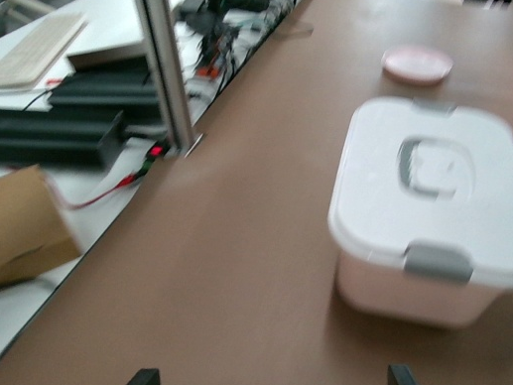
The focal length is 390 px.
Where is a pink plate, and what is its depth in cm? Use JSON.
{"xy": [417, 63], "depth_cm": 103.1}
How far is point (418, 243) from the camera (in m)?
0.394
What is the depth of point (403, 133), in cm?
53.2
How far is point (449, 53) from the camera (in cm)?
113.9
